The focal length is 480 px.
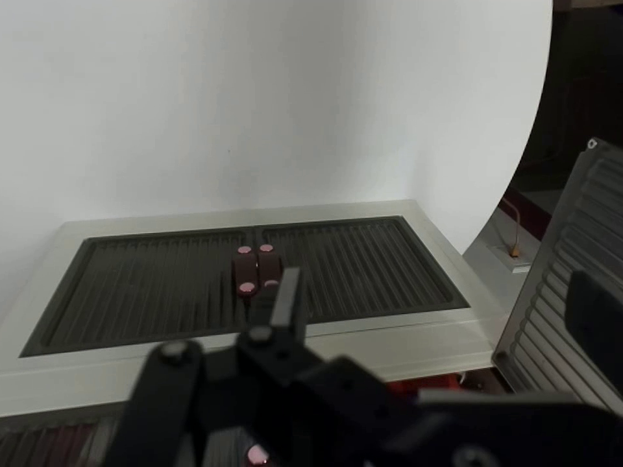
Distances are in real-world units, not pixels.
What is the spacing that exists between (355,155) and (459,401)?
0.54 m

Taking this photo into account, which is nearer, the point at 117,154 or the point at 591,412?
the point at 591,412

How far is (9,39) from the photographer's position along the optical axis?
0.52 metres

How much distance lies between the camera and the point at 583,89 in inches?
54.09

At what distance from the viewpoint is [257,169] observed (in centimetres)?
61.0

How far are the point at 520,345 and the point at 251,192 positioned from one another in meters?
0.38

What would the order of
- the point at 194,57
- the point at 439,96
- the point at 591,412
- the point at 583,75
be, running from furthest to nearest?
the point at 583,75 > the point at 439,96 > the point at 194,57 > the point at 591,412

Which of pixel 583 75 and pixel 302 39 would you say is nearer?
pixel 302 39

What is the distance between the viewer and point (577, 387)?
31.9 cm

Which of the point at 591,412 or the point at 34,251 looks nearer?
the point at 591,412

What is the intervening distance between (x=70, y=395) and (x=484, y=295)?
1.196 feet

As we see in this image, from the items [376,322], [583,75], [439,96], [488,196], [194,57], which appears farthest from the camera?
[583,75]

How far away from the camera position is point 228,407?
0.369 ft

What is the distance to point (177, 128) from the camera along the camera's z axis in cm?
57.5

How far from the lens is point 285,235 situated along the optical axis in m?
0.58

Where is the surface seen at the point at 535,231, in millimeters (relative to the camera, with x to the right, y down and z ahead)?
(559, -4, 1152)

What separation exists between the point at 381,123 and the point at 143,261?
330 mm

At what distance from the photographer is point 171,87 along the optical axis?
1.820ft

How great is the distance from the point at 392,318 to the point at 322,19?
13.62 inches

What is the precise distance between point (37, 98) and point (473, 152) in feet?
1.75

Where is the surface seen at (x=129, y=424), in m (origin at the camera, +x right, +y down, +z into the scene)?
(-0.033, 0.035, 0.089)

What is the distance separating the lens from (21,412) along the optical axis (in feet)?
1.17

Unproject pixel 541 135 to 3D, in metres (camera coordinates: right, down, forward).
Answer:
(0.718, -0.307, 1.440)
